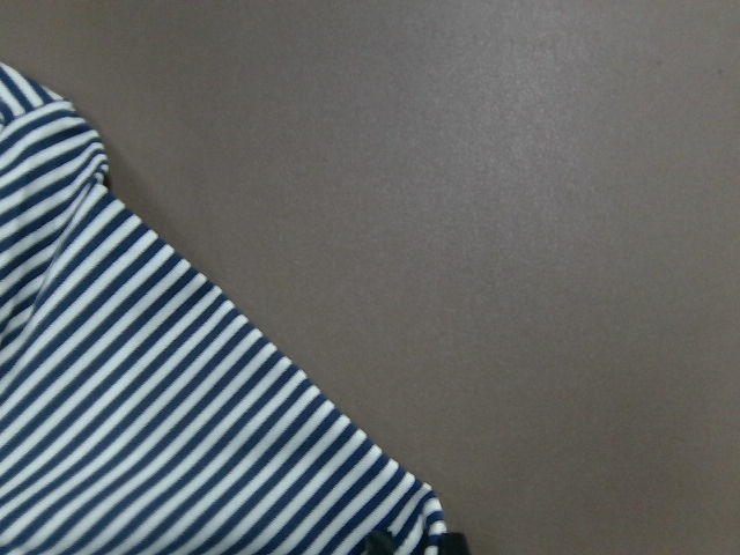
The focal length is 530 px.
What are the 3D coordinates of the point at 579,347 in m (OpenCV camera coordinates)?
(0.064, 0.022, 0.164)

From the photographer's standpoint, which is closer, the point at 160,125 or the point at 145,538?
the point at 145,538

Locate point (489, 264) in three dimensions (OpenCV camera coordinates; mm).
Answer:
(37, -4, 168)

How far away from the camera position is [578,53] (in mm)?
178

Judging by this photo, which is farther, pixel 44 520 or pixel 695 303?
pixel 695 303

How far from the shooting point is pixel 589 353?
16.4 centimetres

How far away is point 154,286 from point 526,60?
14.0cm

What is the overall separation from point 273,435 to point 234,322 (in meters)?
0.036

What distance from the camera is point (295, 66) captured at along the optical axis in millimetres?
176

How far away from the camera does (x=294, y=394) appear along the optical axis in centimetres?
16.0

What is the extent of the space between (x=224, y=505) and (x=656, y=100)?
185mm

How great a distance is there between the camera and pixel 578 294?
16.7 cm

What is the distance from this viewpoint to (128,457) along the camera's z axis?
0.504 ft

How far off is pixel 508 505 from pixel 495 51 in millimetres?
144

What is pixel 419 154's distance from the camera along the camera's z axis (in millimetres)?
173

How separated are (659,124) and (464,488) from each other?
0.132 meters

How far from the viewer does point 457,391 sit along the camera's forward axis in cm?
16.2

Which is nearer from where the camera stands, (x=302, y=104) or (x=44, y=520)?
(x=44, y=520)

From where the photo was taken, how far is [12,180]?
0.156 meters

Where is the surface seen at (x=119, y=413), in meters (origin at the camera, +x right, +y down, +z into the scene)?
(-0.073, 0.040, 0.156)

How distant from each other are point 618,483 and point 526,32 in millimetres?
146
